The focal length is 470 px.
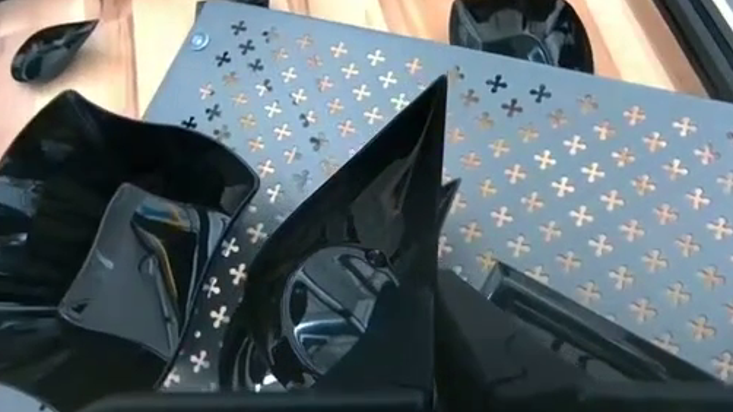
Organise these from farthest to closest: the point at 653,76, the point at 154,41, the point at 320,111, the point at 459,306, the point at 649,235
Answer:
the point at 154,41 → the point at 653,76 → the point at 320,111 → the point at 649,235 → the point at 459,306

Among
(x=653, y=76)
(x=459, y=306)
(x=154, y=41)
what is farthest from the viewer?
(x=154, y=41)

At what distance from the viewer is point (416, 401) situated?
35 millimetres

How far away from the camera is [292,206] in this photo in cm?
17.3

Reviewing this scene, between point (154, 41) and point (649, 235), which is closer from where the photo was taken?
point (649, 235)

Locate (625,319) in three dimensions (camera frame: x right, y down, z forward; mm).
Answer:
(77, 34, 138)

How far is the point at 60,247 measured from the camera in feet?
0.57

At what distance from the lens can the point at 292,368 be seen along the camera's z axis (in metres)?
0.13

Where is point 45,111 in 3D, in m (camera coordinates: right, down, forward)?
(-0.108, -0.032, 0.164)

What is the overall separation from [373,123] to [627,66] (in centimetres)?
22.5

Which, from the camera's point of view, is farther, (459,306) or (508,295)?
(508,295)

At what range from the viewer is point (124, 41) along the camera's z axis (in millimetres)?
407

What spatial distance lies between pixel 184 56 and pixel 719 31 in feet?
1.03

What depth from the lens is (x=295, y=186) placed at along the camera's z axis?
0.578ft

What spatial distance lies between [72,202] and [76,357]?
0.06m

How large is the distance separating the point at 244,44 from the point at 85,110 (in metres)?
0.07

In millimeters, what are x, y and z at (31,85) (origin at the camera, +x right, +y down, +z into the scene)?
(-283, -102, 411)

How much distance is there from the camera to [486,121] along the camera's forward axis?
0.17 m

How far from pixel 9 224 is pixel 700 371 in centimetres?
21.7

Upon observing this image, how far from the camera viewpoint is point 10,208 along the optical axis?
0.532ft

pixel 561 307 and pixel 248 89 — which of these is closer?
pixel 561 307

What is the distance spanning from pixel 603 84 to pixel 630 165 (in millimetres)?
33

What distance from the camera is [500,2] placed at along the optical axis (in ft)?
1.08
